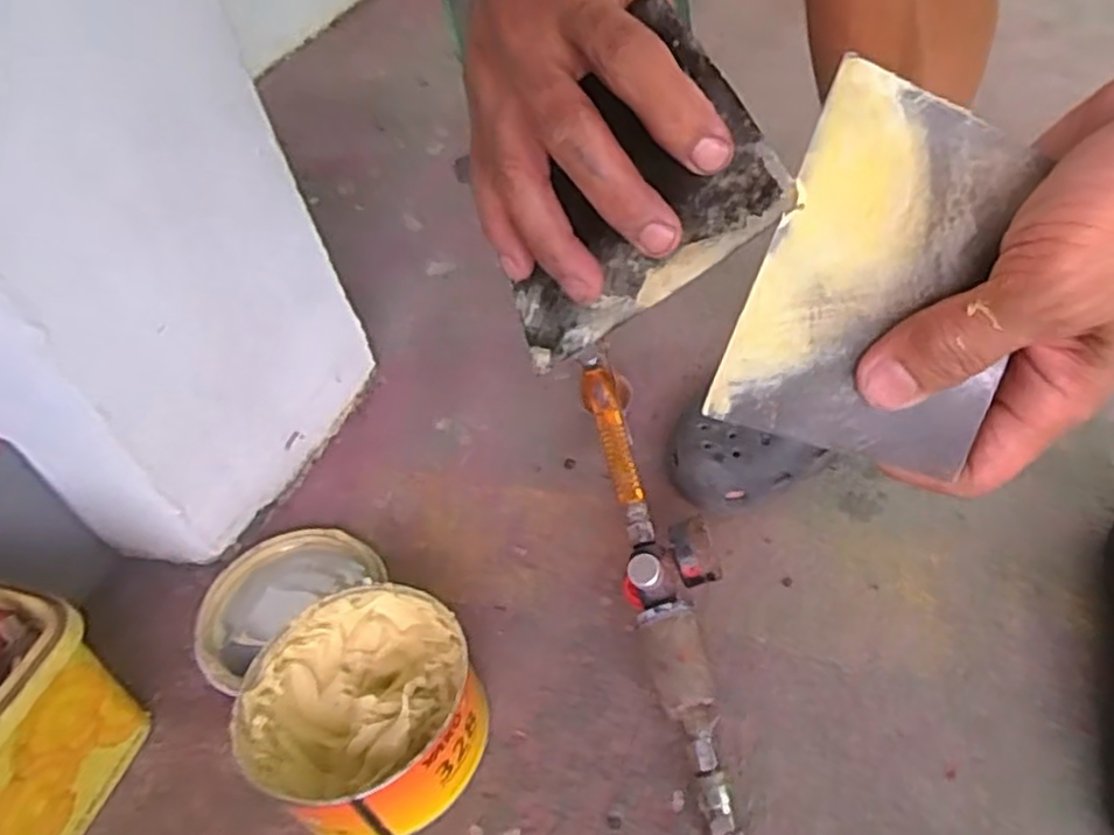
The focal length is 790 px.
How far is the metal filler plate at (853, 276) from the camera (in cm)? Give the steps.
Opposite edges: (964, 107), (823, 450)
Actual size ≈ 12.0 cm
Size in the image = √((964 - 823)² + (450 - 107)²) = 371 px
Depth = focal length · actual size / size in the image = 790 · 12.0 / 371 = 25.6 cm
